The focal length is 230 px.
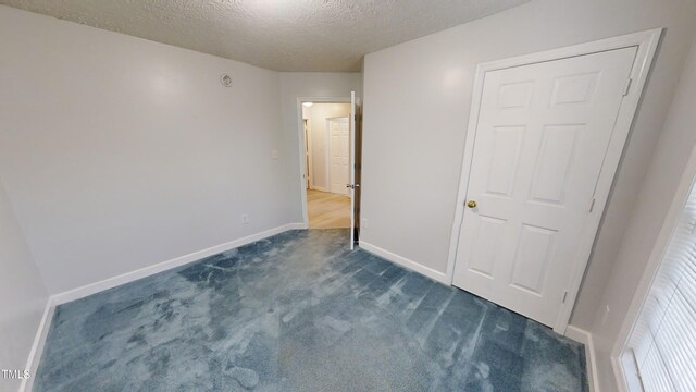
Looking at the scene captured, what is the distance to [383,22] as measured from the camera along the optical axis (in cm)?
181

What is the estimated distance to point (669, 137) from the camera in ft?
3.78

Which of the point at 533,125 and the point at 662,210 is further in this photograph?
the point at 533,125

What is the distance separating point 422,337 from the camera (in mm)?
1673

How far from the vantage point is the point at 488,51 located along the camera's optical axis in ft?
5.71

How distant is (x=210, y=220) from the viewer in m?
2.80

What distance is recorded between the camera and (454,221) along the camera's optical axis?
2.13 meters

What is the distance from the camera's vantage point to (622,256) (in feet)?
4.50

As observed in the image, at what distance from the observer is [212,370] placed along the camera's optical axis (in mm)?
1417

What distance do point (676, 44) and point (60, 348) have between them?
4.09 m

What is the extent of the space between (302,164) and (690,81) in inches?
131

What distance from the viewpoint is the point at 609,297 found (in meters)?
1.42

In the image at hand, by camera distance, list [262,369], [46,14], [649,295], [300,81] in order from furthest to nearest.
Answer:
1. [300,81]
2. [46,14]
3. [262,369]
4. [649,295]

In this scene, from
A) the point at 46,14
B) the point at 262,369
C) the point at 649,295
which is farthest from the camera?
the point at 46,14

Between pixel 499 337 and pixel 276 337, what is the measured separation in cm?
163

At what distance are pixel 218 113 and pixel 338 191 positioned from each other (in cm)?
370

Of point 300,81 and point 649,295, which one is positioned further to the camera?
point 300,81

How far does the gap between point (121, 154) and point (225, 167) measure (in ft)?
3.02

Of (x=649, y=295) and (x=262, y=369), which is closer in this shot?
(x=649, y=295)

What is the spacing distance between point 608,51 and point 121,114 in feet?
12.0

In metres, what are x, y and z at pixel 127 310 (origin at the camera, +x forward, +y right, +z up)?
(1.91, -1.84, -0.96)

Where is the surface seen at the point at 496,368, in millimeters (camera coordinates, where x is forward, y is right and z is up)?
(1437, 937, -1088)

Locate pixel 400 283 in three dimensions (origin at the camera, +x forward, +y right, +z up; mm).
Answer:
(2297, 532, -883)
